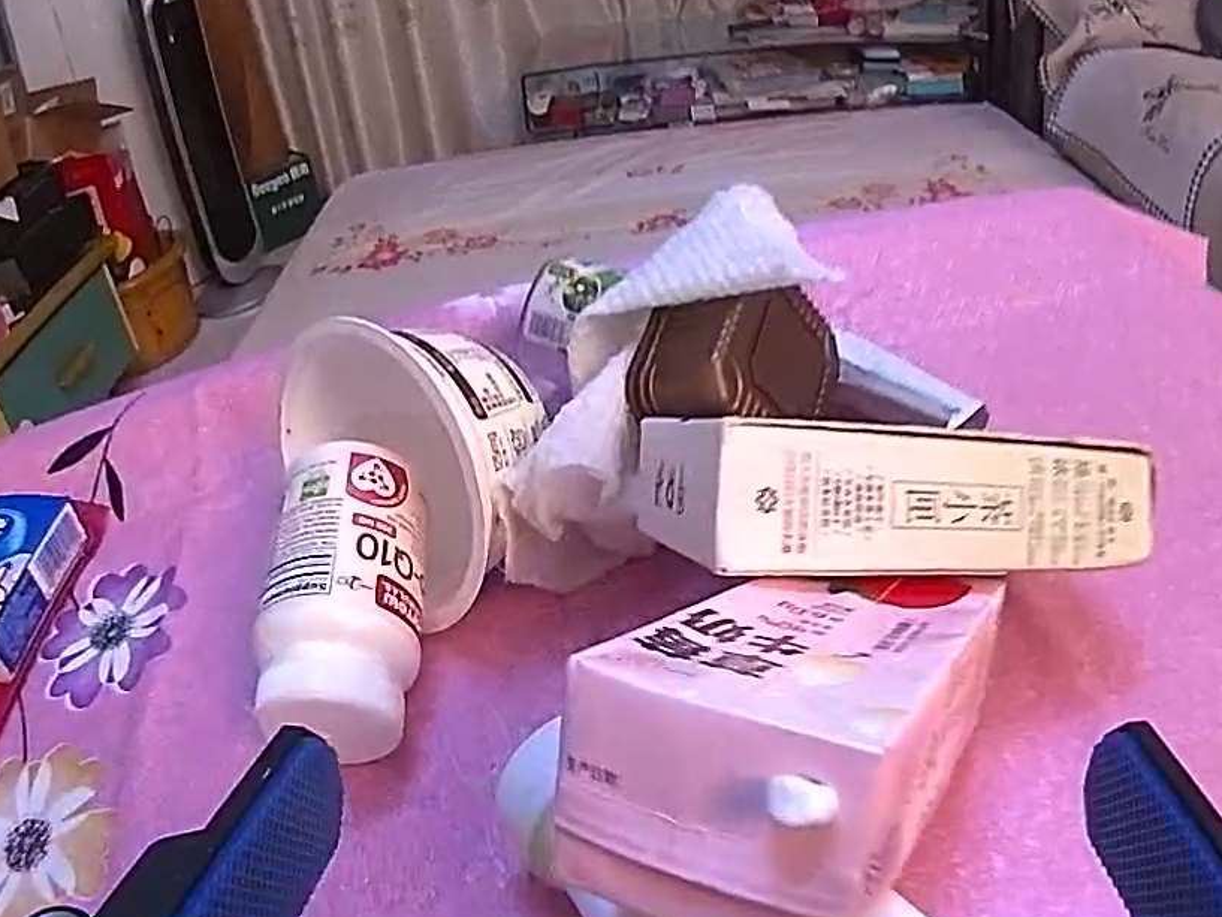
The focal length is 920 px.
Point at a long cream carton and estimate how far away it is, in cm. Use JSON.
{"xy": [748, 497], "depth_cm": 18.0}
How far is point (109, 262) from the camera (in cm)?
174.6
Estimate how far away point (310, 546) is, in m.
0.22
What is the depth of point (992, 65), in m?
2.19
